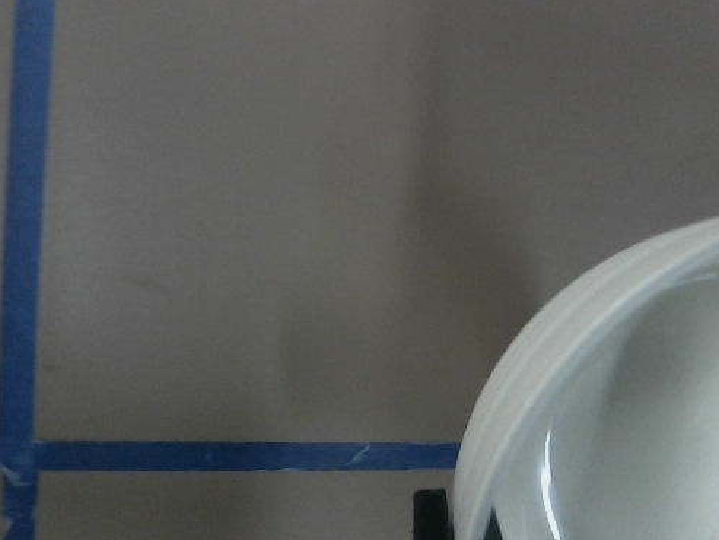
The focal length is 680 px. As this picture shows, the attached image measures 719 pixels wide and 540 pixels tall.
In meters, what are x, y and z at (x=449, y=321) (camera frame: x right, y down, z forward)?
(0.030, 0.017, 0.224)

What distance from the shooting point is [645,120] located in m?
0.228

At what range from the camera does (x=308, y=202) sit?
0.211 meters

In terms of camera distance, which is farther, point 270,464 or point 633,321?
point 270,464

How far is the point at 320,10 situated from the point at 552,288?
11.7cm

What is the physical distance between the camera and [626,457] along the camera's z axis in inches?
7.72

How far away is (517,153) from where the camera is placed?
0.221 m

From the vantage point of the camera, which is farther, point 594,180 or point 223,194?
point 594,180

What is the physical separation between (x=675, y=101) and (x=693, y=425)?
110 mm

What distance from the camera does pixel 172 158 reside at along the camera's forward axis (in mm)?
203

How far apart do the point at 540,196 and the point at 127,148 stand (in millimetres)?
130

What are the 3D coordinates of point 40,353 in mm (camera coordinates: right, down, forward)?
(-94, 25, 204)

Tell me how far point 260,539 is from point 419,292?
97 mm

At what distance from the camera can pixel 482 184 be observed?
220 mm

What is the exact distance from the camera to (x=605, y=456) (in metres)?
0.196

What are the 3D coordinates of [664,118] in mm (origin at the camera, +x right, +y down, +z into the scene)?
(105, -52, 229)

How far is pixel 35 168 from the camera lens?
0.197 m

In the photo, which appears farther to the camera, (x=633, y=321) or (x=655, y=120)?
(x=655, y=120)

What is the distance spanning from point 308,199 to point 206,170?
31mm

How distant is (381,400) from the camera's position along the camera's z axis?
22.4 cm
